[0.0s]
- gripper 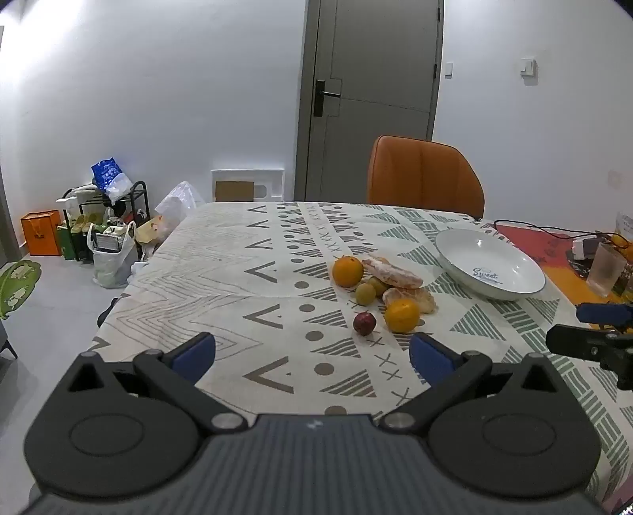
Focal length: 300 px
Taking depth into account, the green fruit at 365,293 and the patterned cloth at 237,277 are 16.5 cm apart.
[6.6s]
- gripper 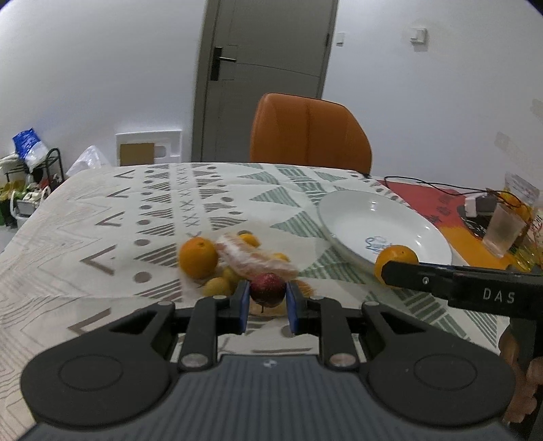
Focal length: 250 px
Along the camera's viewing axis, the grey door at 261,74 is 147.1 cm out.
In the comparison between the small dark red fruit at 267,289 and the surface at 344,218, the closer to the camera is the small dark red fruit at 267,289.
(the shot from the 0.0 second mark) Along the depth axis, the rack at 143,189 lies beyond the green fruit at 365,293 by 130.9 cm.
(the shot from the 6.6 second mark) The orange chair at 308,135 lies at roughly 83.7 cm from the camera.
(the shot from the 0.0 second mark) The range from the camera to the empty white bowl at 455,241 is 48.3 cm.
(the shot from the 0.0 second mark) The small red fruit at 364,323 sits 30.2 cm from the camera.
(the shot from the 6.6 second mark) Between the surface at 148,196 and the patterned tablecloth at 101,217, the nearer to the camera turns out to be the patterned tablecloth at 101,217.
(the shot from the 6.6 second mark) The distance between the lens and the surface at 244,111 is 158.7 cm.
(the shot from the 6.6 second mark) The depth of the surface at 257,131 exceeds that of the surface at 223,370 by 63.5 cm.
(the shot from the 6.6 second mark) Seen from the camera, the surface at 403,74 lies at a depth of 93.3 cm.
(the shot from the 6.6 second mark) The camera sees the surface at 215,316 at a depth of 8.6 cm.
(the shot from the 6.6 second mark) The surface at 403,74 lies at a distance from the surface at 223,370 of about 134.7 cm.
